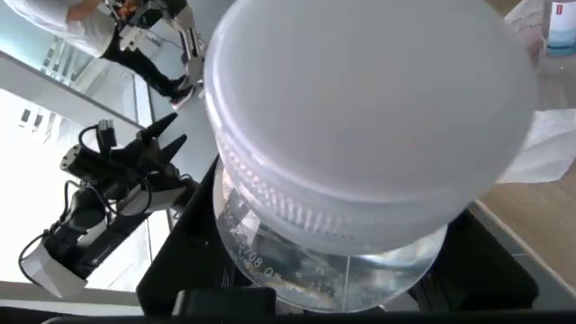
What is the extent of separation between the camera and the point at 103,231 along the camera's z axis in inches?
22.44

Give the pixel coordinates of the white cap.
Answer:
(369,117)

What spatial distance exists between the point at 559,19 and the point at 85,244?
857mm

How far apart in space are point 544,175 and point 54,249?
835mm

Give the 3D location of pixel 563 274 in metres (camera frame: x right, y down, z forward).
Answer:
(0.361, 0.148, 0.377)

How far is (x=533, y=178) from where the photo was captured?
40.6 cm

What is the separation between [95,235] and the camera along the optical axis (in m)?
0.570

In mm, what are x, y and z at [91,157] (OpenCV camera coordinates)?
(-348, -6, 515)

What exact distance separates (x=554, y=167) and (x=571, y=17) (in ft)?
0.645

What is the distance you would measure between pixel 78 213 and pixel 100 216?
0.035m

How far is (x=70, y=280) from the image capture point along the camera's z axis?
56.7 centimetres

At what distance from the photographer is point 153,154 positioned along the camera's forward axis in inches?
22.73

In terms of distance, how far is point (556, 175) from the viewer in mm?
405

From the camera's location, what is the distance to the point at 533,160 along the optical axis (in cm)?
38.0

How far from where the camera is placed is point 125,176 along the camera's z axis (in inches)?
21.56
